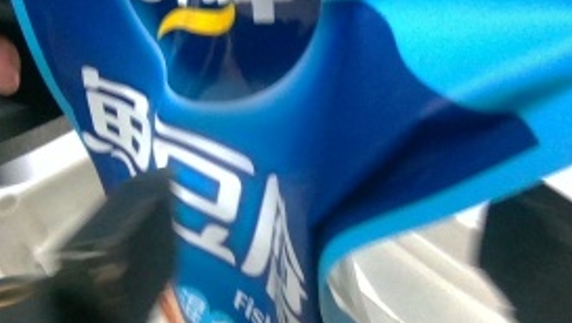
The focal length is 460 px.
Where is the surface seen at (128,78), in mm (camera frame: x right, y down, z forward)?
(-44, -23, 128)

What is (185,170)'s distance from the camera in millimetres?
117

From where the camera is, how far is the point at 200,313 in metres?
0.15

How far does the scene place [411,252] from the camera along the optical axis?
270mm

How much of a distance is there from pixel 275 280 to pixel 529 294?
0.06m

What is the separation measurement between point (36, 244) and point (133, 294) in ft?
0.85

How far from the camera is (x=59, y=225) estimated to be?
0.998ft

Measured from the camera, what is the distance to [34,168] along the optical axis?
35.5cm

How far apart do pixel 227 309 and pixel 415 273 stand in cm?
15.7

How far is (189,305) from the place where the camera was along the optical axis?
14.8 centimetres

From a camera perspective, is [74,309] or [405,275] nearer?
[74,309]

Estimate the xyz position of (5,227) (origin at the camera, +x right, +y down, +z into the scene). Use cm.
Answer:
(-17.2, 4.0, 27.5)

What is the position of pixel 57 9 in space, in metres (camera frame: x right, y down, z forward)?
(-0.066, -0.044, 0.132)

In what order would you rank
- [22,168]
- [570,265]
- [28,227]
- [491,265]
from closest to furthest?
1. [570,265]
2. [491,265]
3. [28,227]
4. [22,168]

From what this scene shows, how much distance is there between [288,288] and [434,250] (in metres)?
0.18

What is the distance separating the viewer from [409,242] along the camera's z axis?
274 millimetres

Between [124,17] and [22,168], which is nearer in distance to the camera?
[124,17]

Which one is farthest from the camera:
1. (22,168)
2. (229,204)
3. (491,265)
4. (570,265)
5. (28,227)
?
(22,168)

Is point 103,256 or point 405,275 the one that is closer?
point 103,256

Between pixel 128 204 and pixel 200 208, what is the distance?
0.04 metres

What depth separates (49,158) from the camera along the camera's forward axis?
36.2 cm

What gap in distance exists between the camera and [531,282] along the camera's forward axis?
0.250ft

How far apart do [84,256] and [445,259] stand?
231 mm
